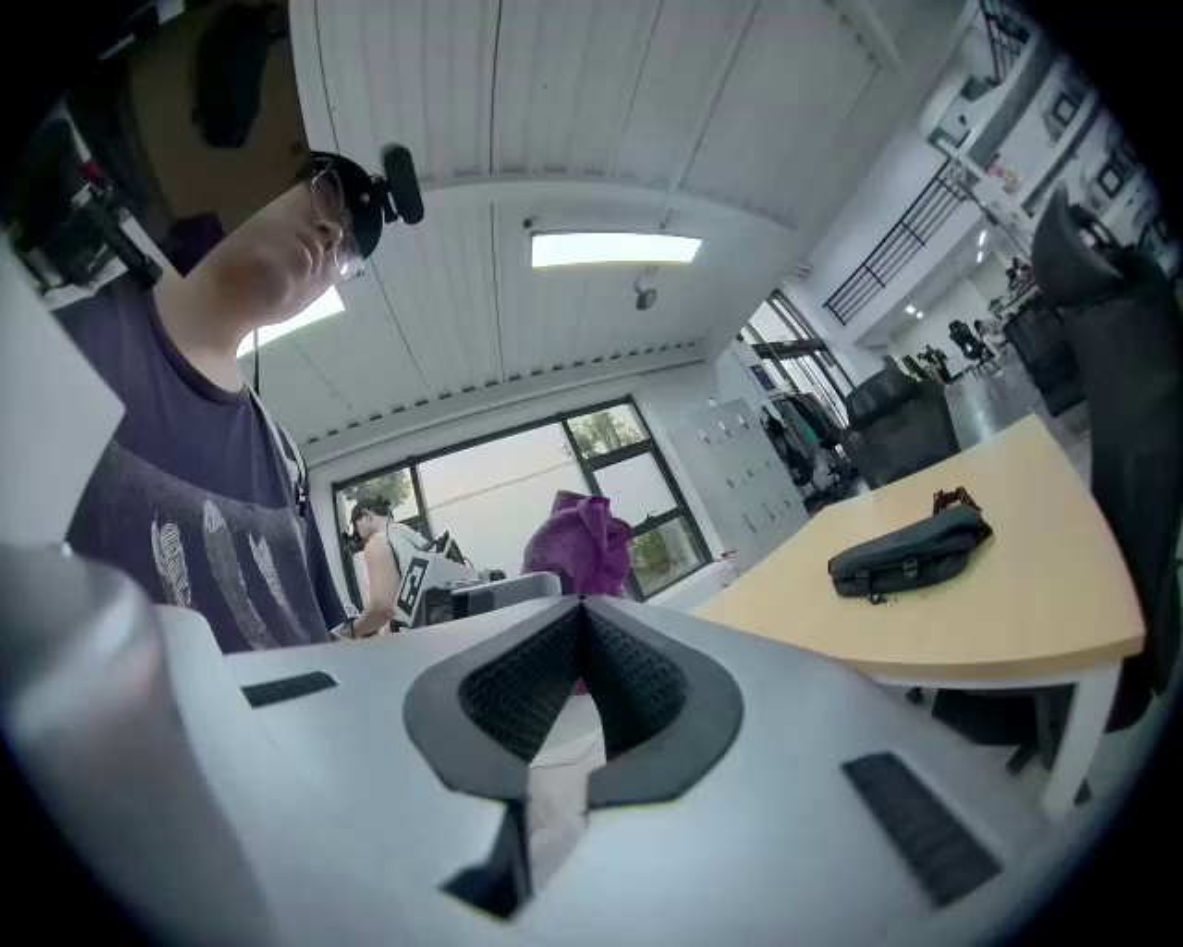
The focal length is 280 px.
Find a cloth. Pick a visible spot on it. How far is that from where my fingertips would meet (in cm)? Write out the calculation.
Where the fingertips would meet: at (568, 595), depth ≈ 10.7 cm
Cloth: at (583, 542), depth ≈ 18.0 cm
Forward = object depth - fingertip depth = 18.0 - 10.7 = 7.3 cm
Right of the fingertips ≈ 0.5 cm
Down from the fingertips ≈ -0.1 cm
Straight-line distance = sqrt(forward^2 + right^2 + down^2) = sqrt(7.3^2 + 0.5^2 + (-0.1)^2) = 7.3 cm
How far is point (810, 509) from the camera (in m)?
2.798
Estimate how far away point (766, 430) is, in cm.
316.3
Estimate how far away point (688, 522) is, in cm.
303.3
